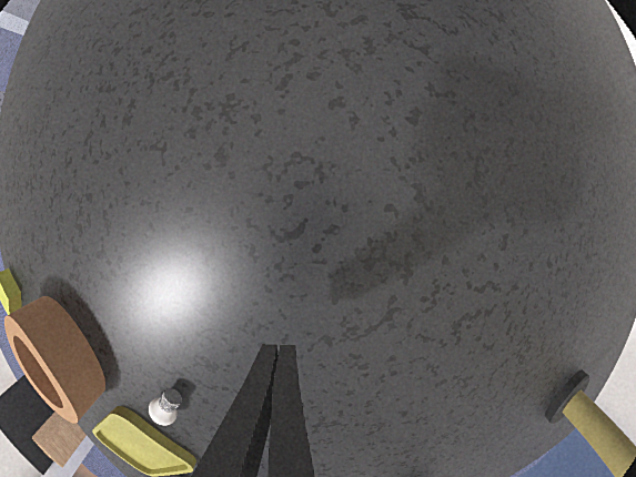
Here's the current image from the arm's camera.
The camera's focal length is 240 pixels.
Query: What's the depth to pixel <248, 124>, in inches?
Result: approx. 3.9 inches
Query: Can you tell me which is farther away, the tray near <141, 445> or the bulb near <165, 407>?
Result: the tray
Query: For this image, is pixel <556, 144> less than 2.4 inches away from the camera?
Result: no
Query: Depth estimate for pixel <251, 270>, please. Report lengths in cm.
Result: approx. 11.2 centimetres
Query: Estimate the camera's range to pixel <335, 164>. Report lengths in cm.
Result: approx. 10.5 centimetres
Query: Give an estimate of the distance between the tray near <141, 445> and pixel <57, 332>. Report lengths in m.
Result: approx. 0.167 metres
